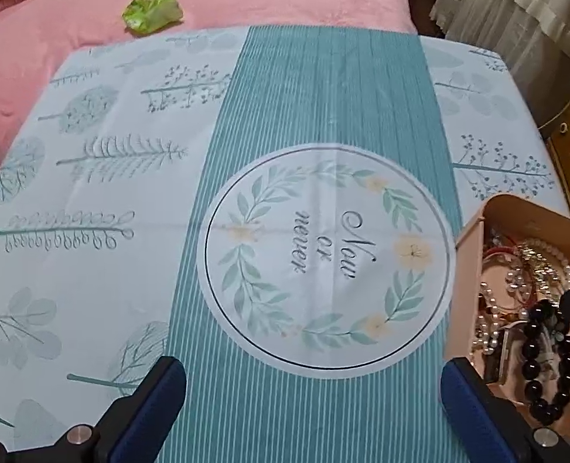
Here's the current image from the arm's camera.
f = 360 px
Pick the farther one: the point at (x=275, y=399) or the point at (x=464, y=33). point at (x=464, y=33)
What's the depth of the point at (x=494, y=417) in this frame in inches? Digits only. 2.9
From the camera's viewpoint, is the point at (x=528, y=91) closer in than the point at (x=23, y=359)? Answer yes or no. No
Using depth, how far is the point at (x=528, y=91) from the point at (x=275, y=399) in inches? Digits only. 45.8
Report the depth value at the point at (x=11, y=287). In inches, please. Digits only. 10.6
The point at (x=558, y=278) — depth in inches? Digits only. 9.8
